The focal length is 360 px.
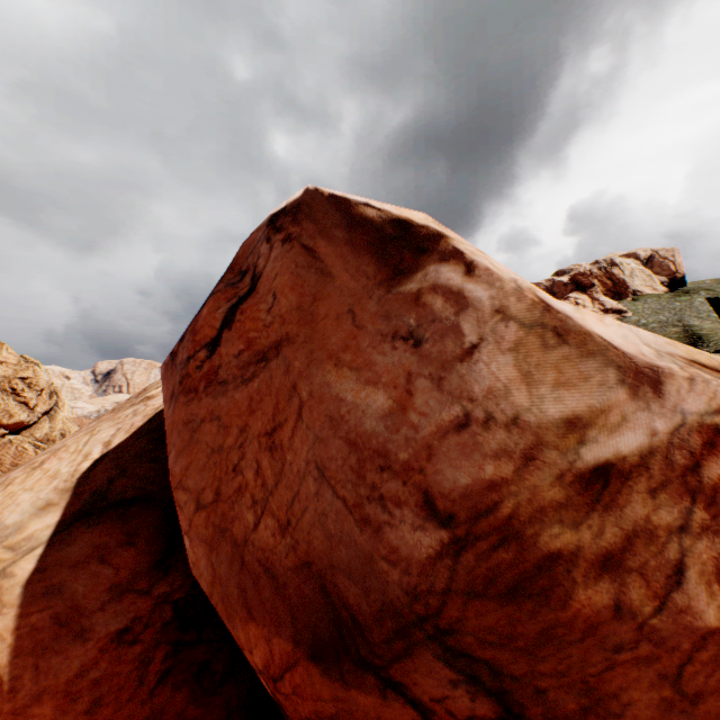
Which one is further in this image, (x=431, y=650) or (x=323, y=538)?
(x=323, y=538)

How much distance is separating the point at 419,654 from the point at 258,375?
4684 millimetres

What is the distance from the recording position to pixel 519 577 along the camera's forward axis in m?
3.75

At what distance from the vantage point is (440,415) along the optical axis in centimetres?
437

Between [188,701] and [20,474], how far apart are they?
292 inches

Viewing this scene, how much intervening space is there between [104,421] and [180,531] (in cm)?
655

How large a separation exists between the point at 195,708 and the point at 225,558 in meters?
4.65

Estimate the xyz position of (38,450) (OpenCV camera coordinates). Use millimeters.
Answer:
(-43327, 12217, 48562)

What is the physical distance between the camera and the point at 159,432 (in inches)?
409

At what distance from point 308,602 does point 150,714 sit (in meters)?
6.01

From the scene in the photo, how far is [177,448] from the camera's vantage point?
24.8 feet

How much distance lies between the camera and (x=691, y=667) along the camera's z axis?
3.51 metres

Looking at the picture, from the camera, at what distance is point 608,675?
3.72m

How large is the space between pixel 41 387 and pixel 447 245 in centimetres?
6644

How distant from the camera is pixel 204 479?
700 centimetres

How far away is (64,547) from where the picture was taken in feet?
26.1

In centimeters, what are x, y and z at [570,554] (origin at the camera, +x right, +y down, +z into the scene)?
(217, 200, 371)

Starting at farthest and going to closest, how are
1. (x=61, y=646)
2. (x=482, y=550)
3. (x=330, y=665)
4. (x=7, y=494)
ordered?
1. (x=7, y=494)
2. (x=61, y=646)
3. (x=330, y=665)
4. (x=482, y=550)

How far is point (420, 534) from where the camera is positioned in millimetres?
4070

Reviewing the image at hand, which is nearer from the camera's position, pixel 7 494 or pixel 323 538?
pixel 323 538

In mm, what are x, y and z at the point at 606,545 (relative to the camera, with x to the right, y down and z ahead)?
(2516, 1886, 3668)

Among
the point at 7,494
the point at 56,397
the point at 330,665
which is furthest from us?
the point at 56,397

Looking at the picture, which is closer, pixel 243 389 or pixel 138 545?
pixel 243 389
